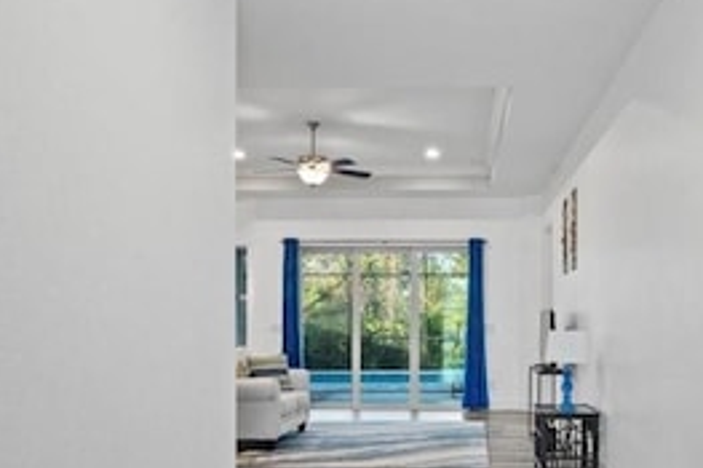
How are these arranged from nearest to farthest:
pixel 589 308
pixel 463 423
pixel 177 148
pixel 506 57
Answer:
pixel 177 148 → pixel 506 57 → pixel 589 308 → pixel 463 423

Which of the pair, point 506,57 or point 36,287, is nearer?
point 36,287

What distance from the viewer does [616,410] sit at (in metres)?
5.71

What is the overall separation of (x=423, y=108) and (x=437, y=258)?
4263 millimetres

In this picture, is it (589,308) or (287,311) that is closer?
(589,308)

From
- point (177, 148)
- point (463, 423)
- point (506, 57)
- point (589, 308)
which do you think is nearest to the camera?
point (177, 148)

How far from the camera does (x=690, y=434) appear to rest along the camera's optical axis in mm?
3760

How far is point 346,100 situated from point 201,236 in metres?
4.01

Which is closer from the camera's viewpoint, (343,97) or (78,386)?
(78,386)

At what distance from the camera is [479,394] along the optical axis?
1121cm

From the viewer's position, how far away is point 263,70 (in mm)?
5767

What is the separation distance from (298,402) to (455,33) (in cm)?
520

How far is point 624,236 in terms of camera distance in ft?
17.8

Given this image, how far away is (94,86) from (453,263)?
30.3ft

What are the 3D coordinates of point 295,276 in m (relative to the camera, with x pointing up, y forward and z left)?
(-0.56, 11.53, 0.68)

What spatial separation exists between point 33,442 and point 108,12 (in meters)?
1.23

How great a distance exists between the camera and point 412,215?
1149 centimetres

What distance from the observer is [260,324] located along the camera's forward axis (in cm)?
1154

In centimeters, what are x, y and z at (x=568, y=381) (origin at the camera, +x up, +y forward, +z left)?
(-133, 795, -197)

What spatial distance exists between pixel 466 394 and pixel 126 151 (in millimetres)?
8966

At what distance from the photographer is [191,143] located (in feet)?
11.4

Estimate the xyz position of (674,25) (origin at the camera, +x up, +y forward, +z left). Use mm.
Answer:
(964, 4155, -1508)

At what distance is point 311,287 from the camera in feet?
38.7
